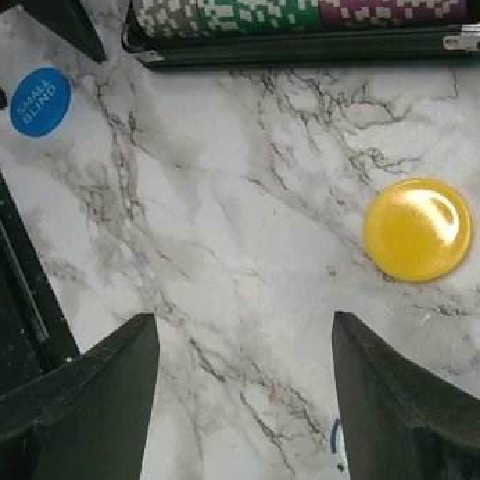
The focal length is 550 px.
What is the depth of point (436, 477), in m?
0.057
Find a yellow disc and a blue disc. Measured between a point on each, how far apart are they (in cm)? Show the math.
Yellow disc: pixel (418, 224), depth ~ 25.5 cm
Blue disc: pixel (42, 99), depth ~ 37.7 cm
Difference across the image ~ 24.5 cm
Depth difference = 37.7 - 25.5 = 12.2 cm
Straight-line distance = sqrt(difference across the image**2 + depth difference**2) = sqrt(24.5**2 + 12.2**2) = 27.4 cm
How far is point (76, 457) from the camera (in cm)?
8.3
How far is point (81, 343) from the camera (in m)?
0.323
